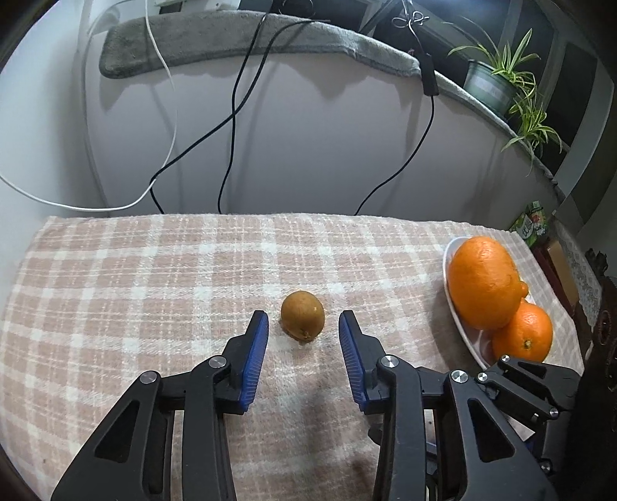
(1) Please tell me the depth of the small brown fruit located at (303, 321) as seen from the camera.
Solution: 13.2 cm.
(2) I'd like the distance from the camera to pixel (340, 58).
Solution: 22.5 cm.
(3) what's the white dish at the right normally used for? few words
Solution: holding or serving food
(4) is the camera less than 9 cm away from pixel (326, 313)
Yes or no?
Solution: No.
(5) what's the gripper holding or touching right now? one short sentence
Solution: The gripper isn't holding anything.
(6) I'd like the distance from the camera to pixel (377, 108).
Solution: 29.3 cm.
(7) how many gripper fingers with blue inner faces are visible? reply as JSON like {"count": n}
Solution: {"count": 2}
